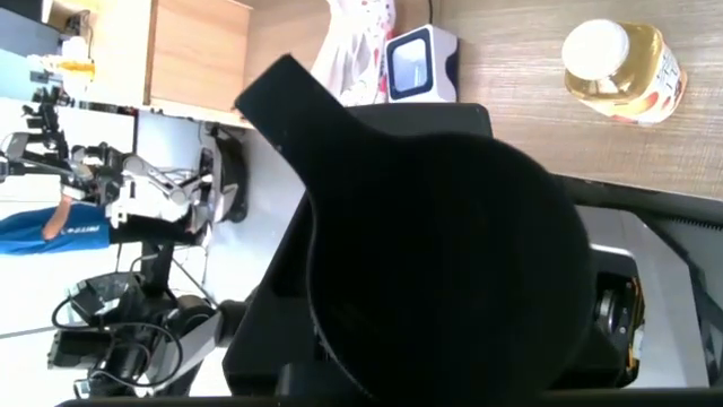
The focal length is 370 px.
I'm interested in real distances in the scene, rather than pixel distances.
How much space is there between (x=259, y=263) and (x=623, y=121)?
203.4 centimetres

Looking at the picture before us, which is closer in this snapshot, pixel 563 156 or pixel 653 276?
pixel 563 156

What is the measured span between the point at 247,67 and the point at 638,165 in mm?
910

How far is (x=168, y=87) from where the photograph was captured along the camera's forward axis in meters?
0.925

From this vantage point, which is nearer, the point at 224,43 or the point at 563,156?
the point at 563,156

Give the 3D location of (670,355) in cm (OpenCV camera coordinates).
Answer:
(66.5, 33.1, 78.6)

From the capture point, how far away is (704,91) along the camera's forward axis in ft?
1.182

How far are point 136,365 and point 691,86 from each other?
2.374ft

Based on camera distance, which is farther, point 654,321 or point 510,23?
point 654,321

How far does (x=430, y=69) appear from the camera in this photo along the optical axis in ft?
1.512

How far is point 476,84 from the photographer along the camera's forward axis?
48.4 centimetres

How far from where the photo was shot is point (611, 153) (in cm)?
41.4

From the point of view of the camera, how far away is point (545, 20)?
42.8cm

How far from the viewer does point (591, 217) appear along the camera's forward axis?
0.910 meters

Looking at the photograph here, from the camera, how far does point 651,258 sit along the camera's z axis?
82.3 centimetres

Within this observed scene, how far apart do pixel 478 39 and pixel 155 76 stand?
784 mm

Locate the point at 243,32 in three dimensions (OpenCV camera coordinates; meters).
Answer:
(-0.319, -0.462, 1.006)

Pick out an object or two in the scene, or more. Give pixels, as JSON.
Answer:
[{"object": "bottle", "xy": [621, 68]}]
